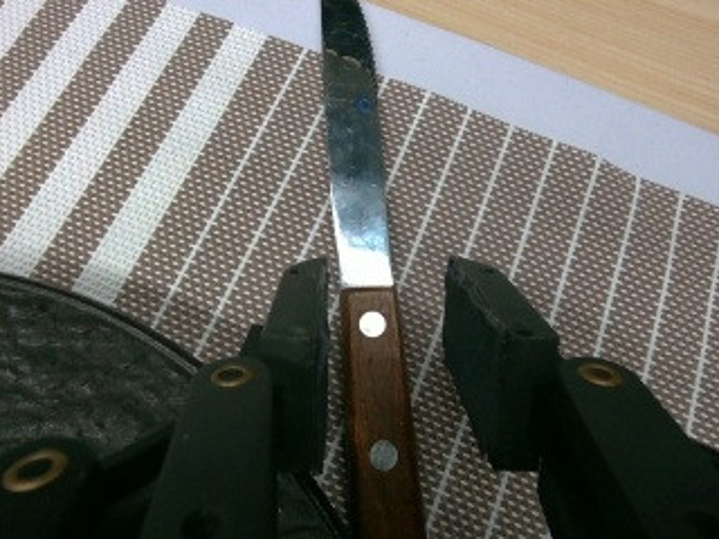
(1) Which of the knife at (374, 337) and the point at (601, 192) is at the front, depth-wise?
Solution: the knife at (374, 337)
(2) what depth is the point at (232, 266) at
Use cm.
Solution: 12.3 cm
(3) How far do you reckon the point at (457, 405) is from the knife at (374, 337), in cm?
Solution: 3.1 cm
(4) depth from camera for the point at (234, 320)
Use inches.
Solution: 4.7 in
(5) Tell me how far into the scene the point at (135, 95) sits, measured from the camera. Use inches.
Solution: 5.5 in
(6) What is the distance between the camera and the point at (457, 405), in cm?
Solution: 11.5 cm
